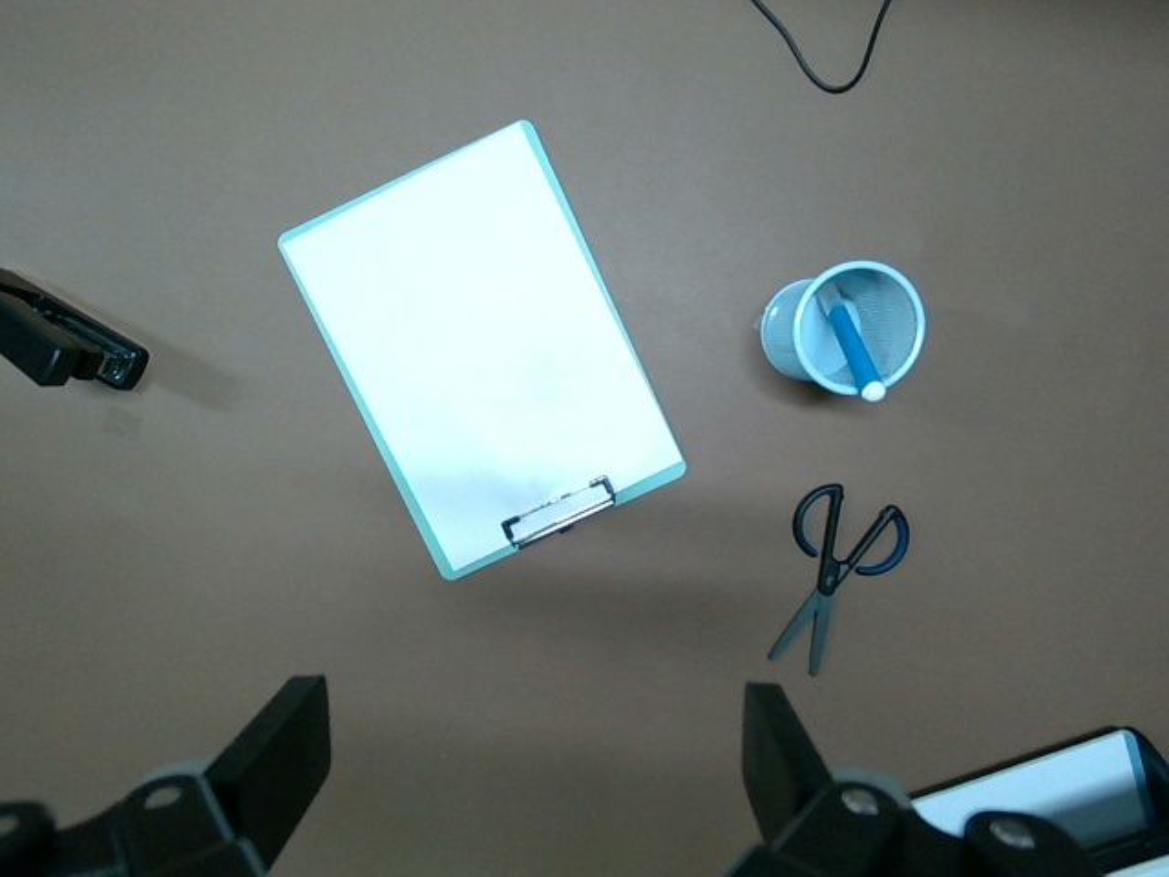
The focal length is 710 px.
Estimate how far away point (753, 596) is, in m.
0.590
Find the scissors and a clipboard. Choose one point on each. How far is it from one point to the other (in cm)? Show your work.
Scissors: at (833, 570), depth ≈ 58.3 cm
Clipboard: at (452, 284), depth ≈ 56.2 cm
Difference across the image ≈ 38.8 cm
Depth difference = 58.3 − 56.2 = 2.1 cm
Total distance = √(difference across the image² + depth difference²) = √(38.8² + 2.1²) = 38.9 cm
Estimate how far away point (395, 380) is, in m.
0.570
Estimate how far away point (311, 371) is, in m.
0.570
